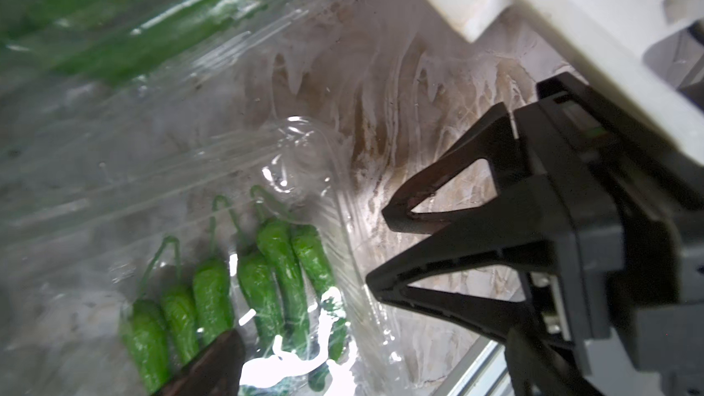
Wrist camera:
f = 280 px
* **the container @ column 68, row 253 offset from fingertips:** left: 0.142 metres; up: 0.003 metres; forward: 0.039 metres
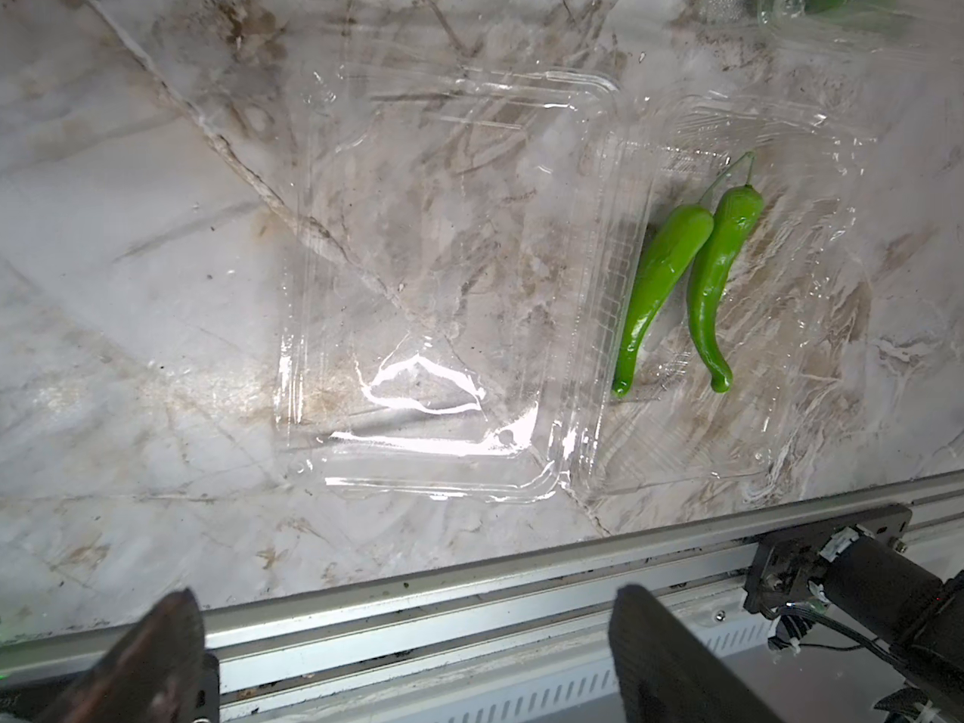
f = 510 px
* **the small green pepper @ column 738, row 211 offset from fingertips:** right: 0.171 metres; up: 0.017 metres; forward: 0.199 metres
